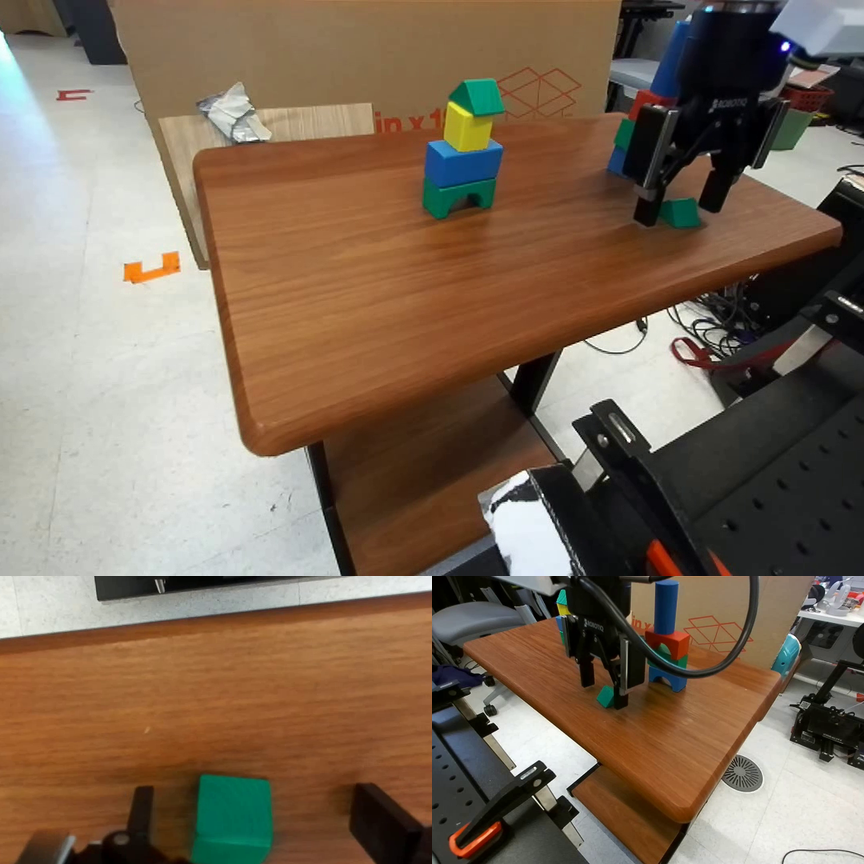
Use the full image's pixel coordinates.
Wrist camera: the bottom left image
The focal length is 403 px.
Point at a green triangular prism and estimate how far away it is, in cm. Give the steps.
Pixel: (233, 818)
Edge pixels: (195, 819), (272, 826)
Apparent span = √((272 - 195)² + (826 - 819)²) = 77 px
True span ≈ 2.8 cm
Depth = focal length × true span / apparent span = 403 × 2.8 / 77 = 14.7 cm
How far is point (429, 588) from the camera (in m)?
0.838
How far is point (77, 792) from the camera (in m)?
0.167
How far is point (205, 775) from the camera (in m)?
0.160
